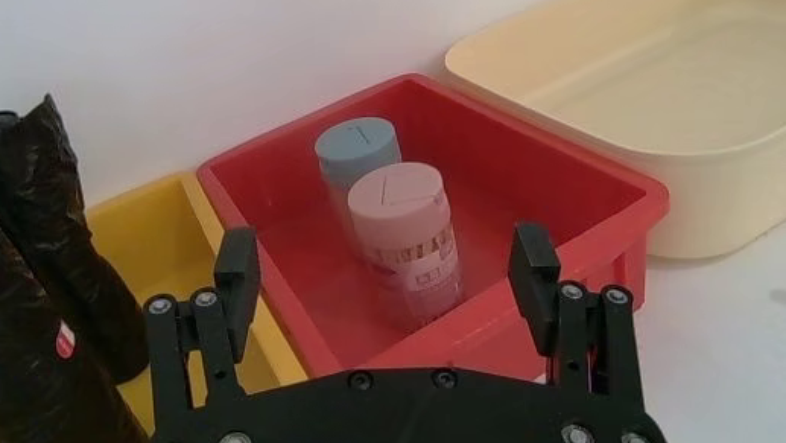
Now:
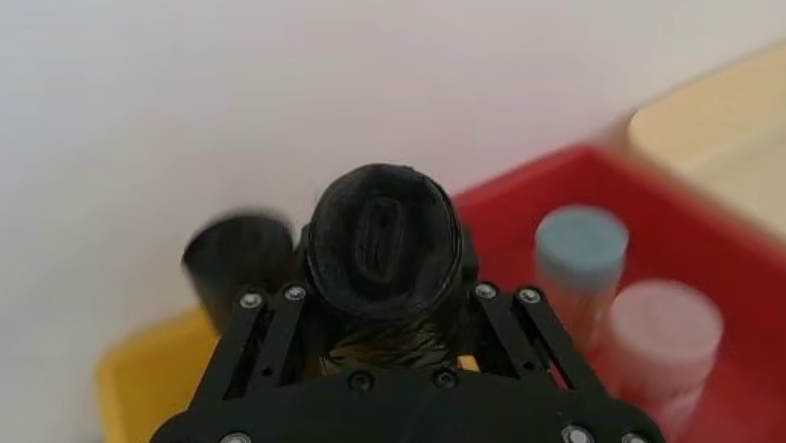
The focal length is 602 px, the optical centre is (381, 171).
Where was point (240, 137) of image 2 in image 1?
hidden
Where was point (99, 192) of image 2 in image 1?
out of view
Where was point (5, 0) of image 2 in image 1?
out of view
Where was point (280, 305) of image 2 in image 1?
on the gripper
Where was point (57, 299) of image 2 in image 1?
out of view
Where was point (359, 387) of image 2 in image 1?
on the gripper
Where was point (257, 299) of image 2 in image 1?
on the gripper
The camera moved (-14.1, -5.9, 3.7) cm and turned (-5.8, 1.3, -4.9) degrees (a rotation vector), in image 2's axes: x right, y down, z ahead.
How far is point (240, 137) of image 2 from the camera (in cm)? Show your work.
Same point in image 1: hidden, so can't triangulate
Depth ≈ 32.5 cm
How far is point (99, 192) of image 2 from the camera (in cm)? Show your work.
Same point in image 1: out of view, so can't triangulate
Depth ≈ 29.9 cm
